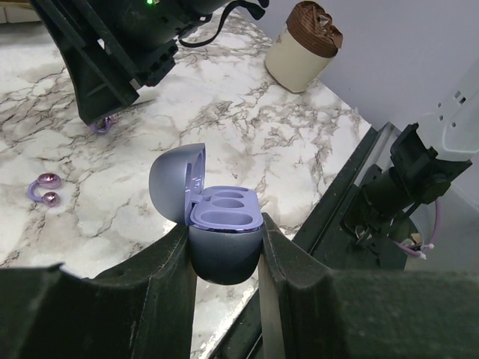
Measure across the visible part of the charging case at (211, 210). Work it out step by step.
Actual size ≈ 6.0 cm
Edge pixels: (173, 149), (251, 273)
Apparent size = √((251 - 173)² + (273 - 149)²) = 146 px
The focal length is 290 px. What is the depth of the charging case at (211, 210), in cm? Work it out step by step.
Depth = focal length × actual size / apparent size = 290 × 6.0 / 146 = 11.9 cm
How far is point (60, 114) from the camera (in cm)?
32.1
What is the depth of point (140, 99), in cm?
38.8
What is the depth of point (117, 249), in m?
0.267
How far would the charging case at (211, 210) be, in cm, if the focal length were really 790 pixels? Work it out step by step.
Depth = focal length × actual size / apparent size = 790 × 6.0 / 146 = 32.5 cm
